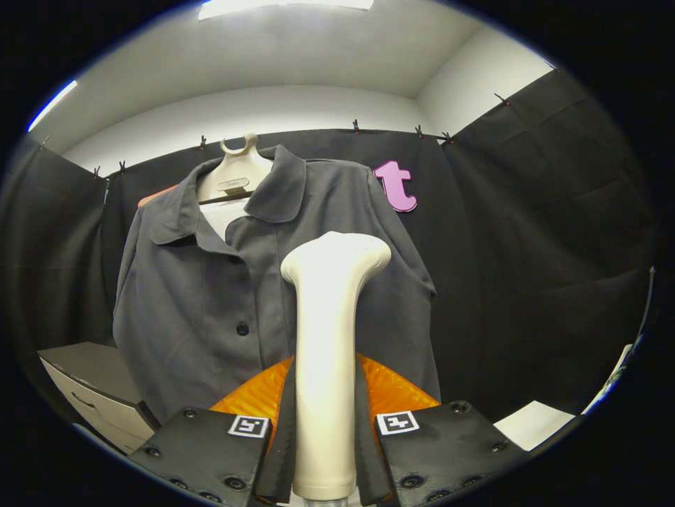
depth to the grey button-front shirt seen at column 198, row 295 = 10 inches
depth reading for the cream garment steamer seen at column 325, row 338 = 5 inches
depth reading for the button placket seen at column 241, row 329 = 10 inches
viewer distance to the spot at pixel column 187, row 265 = 10 inches
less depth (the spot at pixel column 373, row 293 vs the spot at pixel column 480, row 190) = the spot at pixel column 373, row 293
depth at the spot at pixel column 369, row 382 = 4 inches
